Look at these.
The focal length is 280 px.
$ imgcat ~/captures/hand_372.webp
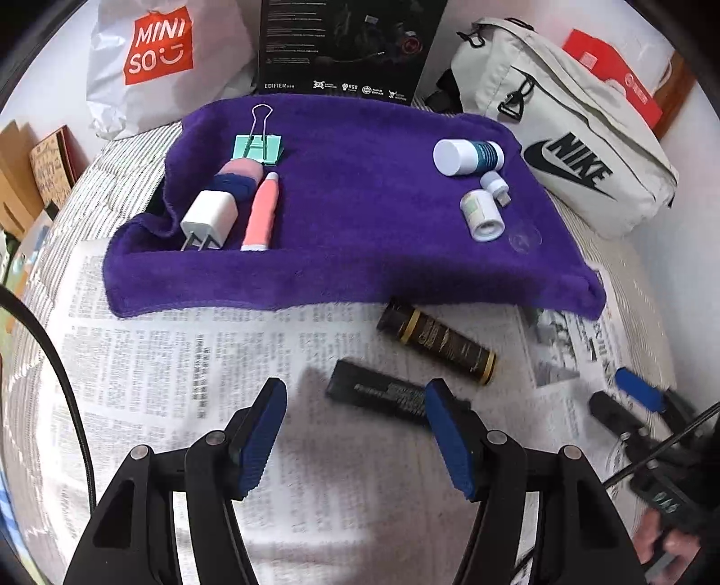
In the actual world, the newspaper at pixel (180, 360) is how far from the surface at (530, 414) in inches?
Straight-line distance, the newspaper at pixel (180, 360) to the surface at (530, 414): 8.8 in.

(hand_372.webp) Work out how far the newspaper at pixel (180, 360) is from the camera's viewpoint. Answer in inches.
The newspaper at pixel (180, 360) has a depth from the camera of 5.2 in.

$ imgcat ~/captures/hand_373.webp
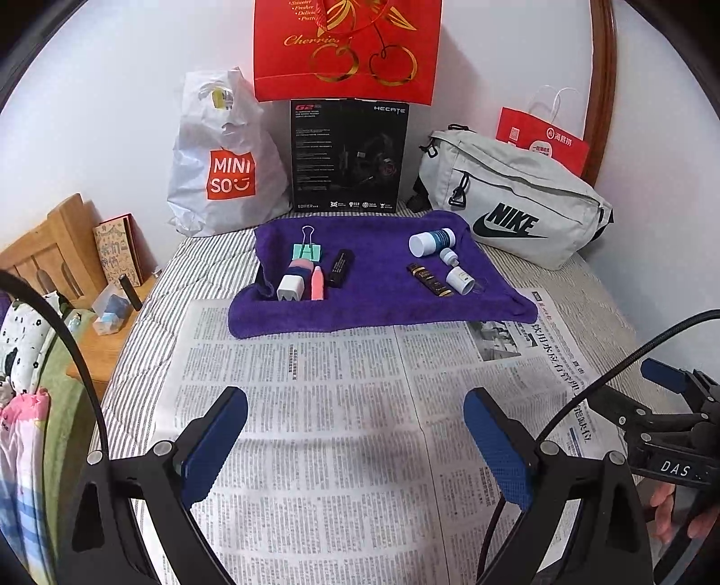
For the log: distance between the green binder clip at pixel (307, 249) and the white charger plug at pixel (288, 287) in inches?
The distance of the green binder clip at pixel (307, 249) from the white charger plug at pixel (288, 287) is about 3.8 in.

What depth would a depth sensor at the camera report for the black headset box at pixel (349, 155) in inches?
In camera coordinates, the black headset box at pixel (349, 155) has a depth of 17.7 in.

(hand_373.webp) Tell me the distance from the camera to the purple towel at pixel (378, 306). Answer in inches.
The range from the camera to the purple towel at pixel (378, 306) is 12.1 in.

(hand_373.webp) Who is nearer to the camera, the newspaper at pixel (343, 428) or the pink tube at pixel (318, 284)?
Between the pink tube at pixel (318, 284) and the newspaper at pixel (343, 428), the nearer to the camera turns out to be the newspaper.

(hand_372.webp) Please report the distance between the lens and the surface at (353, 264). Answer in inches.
Seen from the camera, the surface at (353, 264) lies at a depth of 5.3 in.

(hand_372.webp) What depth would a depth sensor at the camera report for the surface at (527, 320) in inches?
The surface at (527, 320) is at a depth of 7.3 in.

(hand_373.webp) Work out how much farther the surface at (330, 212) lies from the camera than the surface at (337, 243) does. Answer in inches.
The camera's distance to the surface at (330, 212) is greater than its distance to the surface at (337, 243) by 3.7 in.

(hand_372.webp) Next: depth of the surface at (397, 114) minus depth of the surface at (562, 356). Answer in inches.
The front-to-back separation from the surface at (562, 356) back to the surface at (397, 114) is 2.1 in.

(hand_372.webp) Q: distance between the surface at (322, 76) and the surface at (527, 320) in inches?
The distance of the surface at (322, 76) from the surface at (527, 320) is about 14.2 in.

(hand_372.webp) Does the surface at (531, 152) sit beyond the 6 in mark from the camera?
Yes

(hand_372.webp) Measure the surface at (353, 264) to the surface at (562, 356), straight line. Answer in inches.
As the crow flies, the surface at (353, 264) to the surface at (562, 356) is 7.2 in.

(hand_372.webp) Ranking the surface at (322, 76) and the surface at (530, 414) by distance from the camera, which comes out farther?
Between the surface at (322, 76) and the surface at (530, 414), the one lying at greater depth is the surface at (322, 76).

